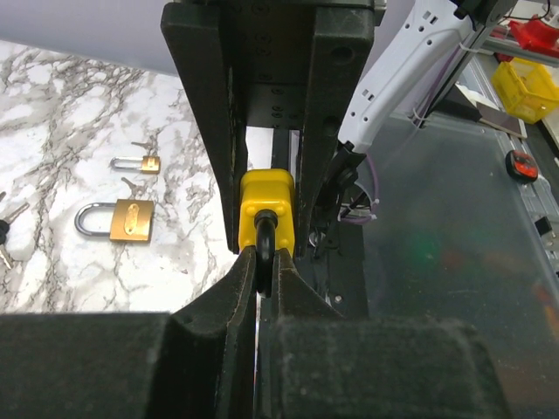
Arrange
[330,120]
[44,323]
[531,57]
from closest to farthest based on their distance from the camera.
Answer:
[44,323] < [330,120] < [531,57]

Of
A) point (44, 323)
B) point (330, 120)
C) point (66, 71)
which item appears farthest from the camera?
point (66, 71)

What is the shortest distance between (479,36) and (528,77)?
2674 mm

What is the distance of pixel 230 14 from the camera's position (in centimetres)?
12.6

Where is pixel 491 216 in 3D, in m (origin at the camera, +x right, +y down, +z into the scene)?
(0.412, 0.005, 0.667)

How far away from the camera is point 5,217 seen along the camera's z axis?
454 millimetres

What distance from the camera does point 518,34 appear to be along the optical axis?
112.3cm

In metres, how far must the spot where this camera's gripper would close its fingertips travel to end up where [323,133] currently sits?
0.06

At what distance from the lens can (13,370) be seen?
0.103 feet

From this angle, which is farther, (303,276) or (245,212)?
(303,276)

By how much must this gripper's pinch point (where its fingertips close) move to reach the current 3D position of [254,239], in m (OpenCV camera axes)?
(-0.006, -0.007, 0.009)

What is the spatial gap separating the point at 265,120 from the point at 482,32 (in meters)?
0.61

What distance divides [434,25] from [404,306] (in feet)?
1.24

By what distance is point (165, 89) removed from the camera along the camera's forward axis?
0.66 metres

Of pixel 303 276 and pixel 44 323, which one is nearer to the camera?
pixel 44 323

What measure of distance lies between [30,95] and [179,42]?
2.028 ft

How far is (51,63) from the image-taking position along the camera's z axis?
63.1 centimetres

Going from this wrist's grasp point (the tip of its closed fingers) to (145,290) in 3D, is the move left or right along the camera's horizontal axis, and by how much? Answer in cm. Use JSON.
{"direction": "left", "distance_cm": 17.2}

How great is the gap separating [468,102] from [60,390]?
38.27 inches

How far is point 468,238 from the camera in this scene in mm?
621

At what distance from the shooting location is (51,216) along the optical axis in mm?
471

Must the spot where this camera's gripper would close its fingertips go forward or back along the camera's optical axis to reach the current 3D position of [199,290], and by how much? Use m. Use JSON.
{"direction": "forward", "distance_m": 0.313}

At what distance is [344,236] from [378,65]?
0.26 meters

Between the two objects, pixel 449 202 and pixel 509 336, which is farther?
pixel 449 202

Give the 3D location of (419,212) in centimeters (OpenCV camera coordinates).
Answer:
(25.4, -0.2, 62.9)

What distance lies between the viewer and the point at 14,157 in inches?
19.98

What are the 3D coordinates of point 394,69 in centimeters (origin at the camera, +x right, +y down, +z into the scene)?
(13.7, -17.6, 41.4)
